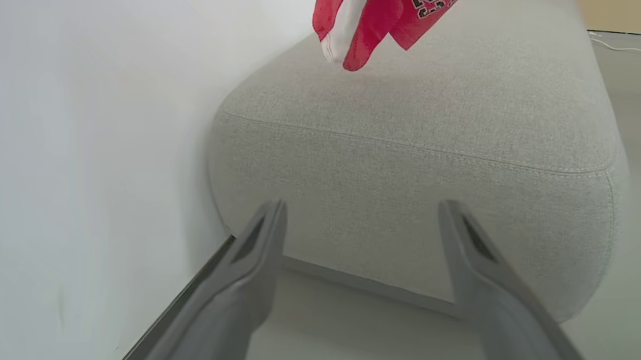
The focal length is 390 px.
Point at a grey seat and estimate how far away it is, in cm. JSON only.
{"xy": [458, 104], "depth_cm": 45.6}
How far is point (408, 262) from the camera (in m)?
0.497
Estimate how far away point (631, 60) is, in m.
1.587
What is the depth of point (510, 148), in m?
0.412
